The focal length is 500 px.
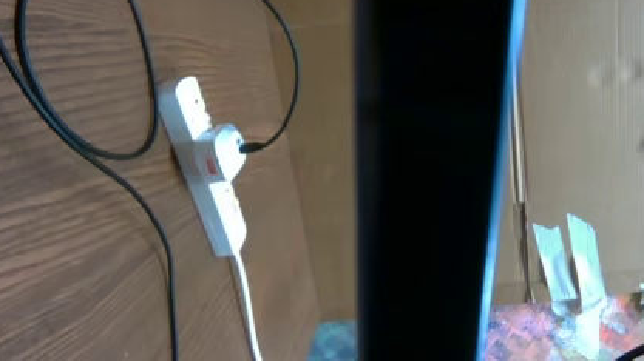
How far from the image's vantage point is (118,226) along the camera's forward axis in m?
0.435

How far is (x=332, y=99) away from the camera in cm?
98.2

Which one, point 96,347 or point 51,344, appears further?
point 96,347

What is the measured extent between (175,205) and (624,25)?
824 mm

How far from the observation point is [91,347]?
38.3cm

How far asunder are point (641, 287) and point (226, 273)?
85.3 centimetres

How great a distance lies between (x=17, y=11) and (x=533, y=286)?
955 millimetres

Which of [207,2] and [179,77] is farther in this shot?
[207,2]

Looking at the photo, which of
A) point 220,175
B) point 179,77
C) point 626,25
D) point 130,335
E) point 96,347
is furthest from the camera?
point 626,25

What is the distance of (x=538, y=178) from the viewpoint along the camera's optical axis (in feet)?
3.089

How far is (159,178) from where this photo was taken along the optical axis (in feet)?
1.674

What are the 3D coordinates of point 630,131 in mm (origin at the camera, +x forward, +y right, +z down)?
(891, 589, -95)

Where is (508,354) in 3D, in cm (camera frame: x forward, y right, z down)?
(103.1, 40.7, 37.9)

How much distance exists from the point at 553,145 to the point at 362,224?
3.227 ft

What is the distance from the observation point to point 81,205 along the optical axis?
0.396 meters

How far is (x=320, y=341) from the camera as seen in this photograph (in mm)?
1089

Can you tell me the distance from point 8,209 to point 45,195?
32 millimetres

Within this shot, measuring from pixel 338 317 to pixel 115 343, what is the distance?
714mm

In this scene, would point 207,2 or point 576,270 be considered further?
point 576,270

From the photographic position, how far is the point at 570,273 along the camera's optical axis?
97.3 centimetres

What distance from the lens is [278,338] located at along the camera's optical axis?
78.2 centimetres

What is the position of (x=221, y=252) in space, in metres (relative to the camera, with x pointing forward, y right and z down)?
(0.607, -0.115, 0.085)

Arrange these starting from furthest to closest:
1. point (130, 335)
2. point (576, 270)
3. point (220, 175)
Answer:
point (576, 270)
point (220, 175)
point (130, 335)
